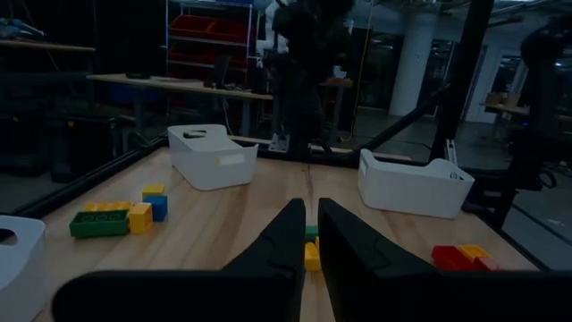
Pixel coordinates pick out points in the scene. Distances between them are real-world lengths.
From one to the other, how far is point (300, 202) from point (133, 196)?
47.6cm

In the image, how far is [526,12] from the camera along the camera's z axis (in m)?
4.34

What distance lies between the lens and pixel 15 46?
2719mm

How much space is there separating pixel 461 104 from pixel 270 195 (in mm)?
516

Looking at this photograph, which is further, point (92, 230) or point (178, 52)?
point (178, 52)

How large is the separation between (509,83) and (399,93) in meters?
1.72

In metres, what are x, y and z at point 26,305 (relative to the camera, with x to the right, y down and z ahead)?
(-0.226, 0.122, 0.248)

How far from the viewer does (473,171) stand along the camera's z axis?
779mm

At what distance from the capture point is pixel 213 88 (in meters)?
2.90

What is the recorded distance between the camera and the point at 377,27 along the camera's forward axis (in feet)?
14.76

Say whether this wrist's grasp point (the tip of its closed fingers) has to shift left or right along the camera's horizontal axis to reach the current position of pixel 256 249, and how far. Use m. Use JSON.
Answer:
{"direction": "left", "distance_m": 0.017}

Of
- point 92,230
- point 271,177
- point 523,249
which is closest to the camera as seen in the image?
point 92,230

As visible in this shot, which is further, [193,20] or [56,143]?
[193,20]

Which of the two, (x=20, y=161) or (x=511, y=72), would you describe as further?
(x=511, y=72)

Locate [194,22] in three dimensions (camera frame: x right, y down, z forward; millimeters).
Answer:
(-1093, -1649, 3361)

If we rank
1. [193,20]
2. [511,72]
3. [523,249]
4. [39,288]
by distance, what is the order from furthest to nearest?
1. [511,72]
2. [193,20]
3. [523,249]
4. [39,288]

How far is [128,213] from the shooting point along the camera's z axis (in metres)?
0.40

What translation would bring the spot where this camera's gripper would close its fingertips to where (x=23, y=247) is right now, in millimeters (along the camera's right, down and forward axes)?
(-245, 55, 146)

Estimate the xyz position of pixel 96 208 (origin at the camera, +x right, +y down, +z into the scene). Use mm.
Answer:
(-269, 63, 402)

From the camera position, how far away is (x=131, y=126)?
3.34 m

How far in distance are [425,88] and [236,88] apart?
3246mm

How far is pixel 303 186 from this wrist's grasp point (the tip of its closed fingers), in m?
0.51

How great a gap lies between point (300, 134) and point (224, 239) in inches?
15.91

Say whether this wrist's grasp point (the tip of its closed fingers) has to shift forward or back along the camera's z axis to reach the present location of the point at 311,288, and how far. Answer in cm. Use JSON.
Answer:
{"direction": "forward", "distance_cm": 22.7}

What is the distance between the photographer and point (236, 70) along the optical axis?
3.44 metres

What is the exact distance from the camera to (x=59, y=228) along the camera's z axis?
38.9 cm

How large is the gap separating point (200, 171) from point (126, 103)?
135.67 inches
